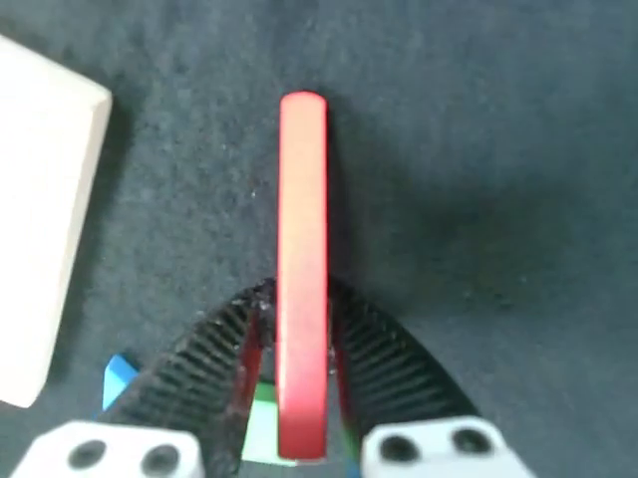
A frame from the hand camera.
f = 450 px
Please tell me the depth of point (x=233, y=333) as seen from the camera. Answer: approx. 104 mm
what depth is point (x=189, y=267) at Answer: approx. 124 mm
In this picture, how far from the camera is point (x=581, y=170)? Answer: approx. 99 mm
